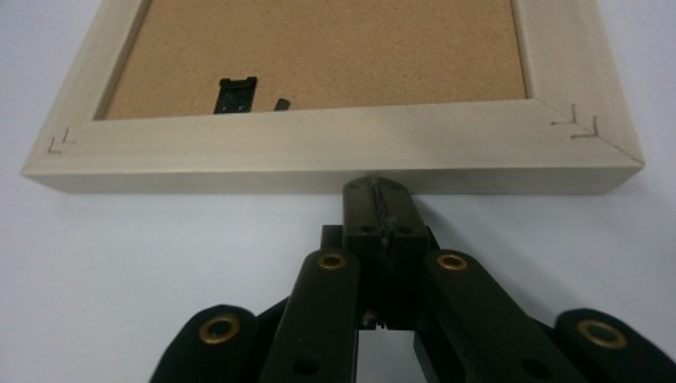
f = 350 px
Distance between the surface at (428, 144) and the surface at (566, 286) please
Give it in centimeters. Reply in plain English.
A string stretched from the surface at (428, 144) to the surface at (566, 286) would measure 7.2 centimeters.

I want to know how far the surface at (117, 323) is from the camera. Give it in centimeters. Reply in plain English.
The surface at (117, 323) sits 15.0 centimeters from the camera.

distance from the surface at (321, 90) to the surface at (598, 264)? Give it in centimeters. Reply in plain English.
The surface at (598, 264) lies at a distance from the surface at (321, 90) of about 13.3 centimeters.

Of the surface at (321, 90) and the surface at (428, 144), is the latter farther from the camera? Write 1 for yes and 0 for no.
0

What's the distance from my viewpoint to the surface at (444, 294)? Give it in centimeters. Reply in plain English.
The photo places the surface at (444, 294) at a depth of 6.3 centimeters.

